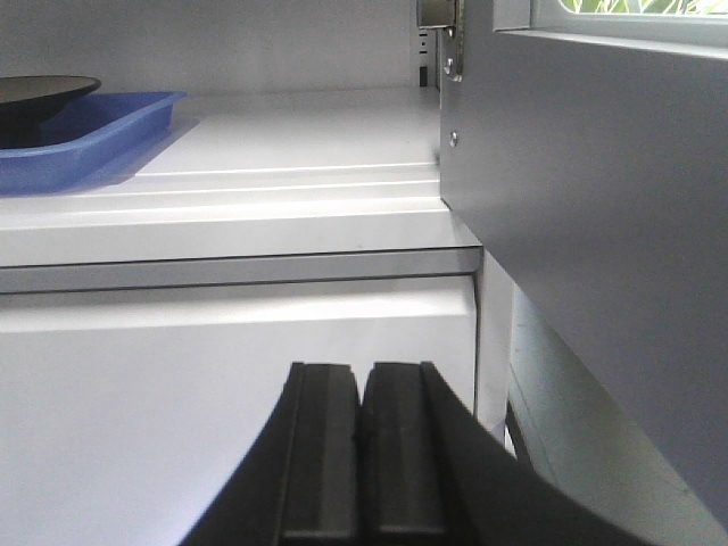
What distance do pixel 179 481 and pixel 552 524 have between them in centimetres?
39.2

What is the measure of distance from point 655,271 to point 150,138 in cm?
45.0

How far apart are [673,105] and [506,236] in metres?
0.12

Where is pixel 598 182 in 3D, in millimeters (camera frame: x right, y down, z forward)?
(70, -22, 169)

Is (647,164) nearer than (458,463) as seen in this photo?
No

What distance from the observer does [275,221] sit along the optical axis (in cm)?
33.5

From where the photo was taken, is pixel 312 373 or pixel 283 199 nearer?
pixel 312 373

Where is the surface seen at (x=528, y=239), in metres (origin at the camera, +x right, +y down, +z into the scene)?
(0.066, -0.006, 0.226)

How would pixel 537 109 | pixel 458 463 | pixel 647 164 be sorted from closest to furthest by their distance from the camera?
pixel 458 463 < pixel 647 164 < pixel 537 109

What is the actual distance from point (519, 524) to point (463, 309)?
28.6 cm

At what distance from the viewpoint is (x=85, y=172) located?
15.07 inches

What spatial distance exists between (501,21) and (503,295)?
0.548 ft

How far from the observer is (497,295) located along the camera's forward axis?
0.35 meters

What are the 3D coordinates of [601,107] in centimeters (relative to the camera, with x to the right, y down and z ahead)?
(6.8, -4.2, 16.2)

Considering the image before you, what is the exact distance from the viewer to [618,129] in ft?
0.51

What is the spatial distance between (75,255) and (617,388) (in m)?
0.30

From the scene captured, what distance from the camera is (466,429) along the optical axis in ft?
0.29

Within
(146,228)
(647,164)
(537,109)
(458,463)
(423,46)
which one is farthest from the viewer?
(423,46)

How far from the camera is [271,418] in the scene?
0.315ft

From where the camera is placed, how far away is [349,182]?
390 mm

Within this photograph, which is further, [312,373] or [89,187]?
[89,187]

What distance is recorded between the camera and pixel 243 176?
0.41m

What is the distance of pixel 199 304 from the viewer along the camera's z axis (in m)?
0.35
